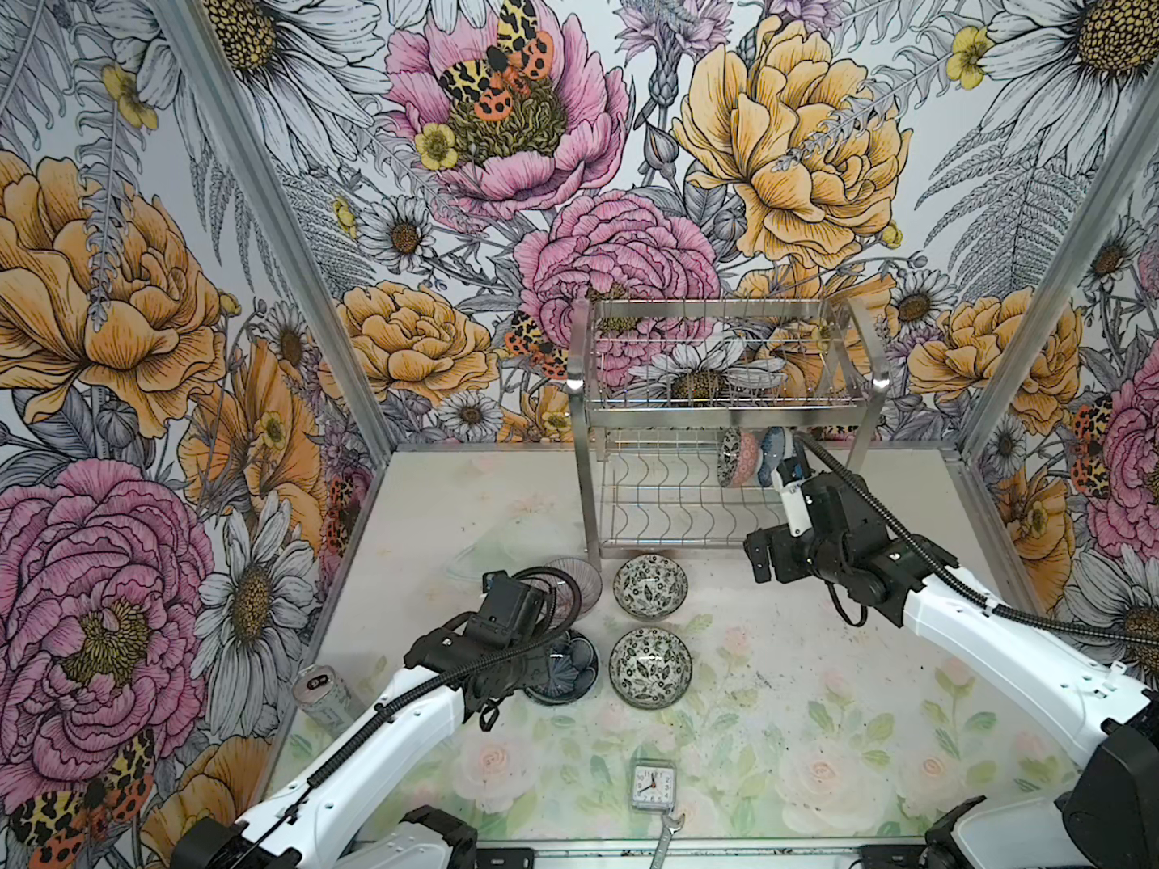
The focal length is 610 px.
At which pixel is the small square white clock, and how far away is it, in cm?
(654, 778), 81.3 cm
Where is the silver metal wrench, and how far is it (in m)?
(669, 828), 0.790 m
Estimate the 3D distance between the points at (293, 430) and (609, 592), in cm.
55.0
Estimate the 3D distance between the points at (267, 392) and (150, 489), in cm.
25.1
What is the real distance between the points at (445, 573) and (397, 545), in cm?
11.0
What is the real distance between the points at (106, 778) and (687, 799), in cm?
64.2
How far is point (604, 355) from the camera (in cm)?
110.5
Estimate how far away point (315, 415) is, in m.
1.019
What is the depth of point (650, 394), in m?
1.170
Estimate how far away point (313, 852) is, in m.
0.416
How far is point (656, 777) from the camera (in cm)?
81.8
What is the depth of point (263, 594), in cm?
87.5
